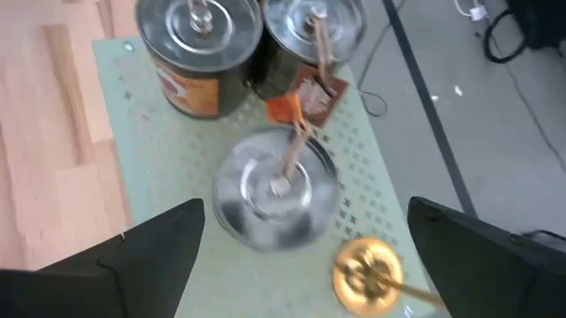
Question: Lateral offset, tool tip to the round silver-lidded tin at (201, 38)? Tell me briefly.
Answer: Something like 6.1 centimeters to the left.

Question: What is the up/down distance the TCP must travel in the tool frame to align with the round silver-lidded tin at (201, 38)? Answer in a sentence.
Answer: You need 6.5 centimeters up.

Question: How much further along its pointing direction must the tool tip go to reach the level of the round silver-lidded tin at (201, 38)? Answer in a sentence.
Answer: The round silver-lidded tin at (201, 38) is 9.9 centimeters ahead.

